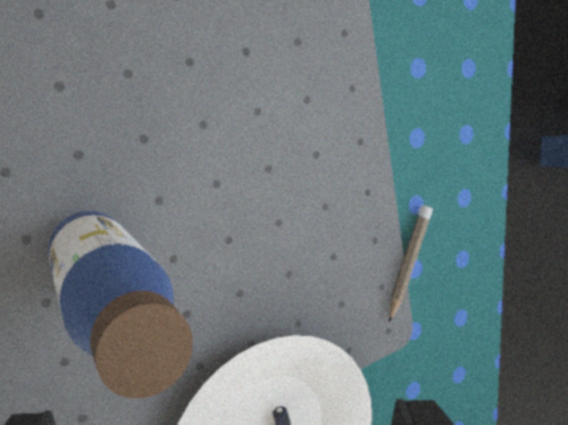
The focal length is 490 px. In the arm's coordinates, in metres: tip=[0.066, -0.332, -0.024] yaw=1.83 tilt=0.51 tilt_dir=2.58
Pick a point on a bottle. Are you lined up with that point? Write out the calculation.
Bottle: pixel (118, 306)
Where the gripper would land: (161, 326)
Gap right in the picture ~ -0.012 m
Gap up in the picture ~ 0.006 m
Picture right, in the arm's axes = (cos(yaw), sin(yaw)) = (cos(1.83), sin(1.83)) = (-0.256, 0.967)
Picture up, in the arm's axes = (-sin(yaw), cos(yaw)) = (-0.967, -0.256)
Move = gap right * picture right + gap up * picture up = -0.012 * (-0.256, 0.967) + 0.006 * (-0.967, -0.256) = (-0.003, -0.013) m
Goal = tip + move = (0.066, -0.332) + (-0.003, -0.013) = (0.063, -0.345) m
Length of the move = sqrt((-0.003)**2 + (-0.013)**2) = 0.013 m
Lined up (within 0.02 m)? 0.013 < 0.02, so yes
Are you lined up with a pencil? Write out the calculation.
Pencil: pixel (409, 258)
Where the gripper would land: (161, 326)
Gap right in the picture ~ 0.223 m
Gap up in the picture ~ -0.041 m (measured parallel to the ground, though from here the point appears above the landing spot)
Picture right, in the arm's axes = (cos(yaw), sin(yaw)) = (cos(1.83), sin(1.83)) = (-0.256, 0.967)
Picture up, in the arm's axes = (-sin(yaw), cos(yaw)) = (-0.967, -0.256)
Move = gap right * picture right + gap up * picture up = 0.223 * (-0.256, 0.967) + (-0.041) * (-0.967, -0.256) = (-0.017, 0.226) m
Goal = tip + move = (0.066, -0.332) + (-0.017, 0.226) = (0.049, -0.106) m
Length of the move = sqrt((-0.017)**2 + 0.226**2) = 0.227 m
Lined up (within 0.02 m)? 0.227 >= 0.02, so no
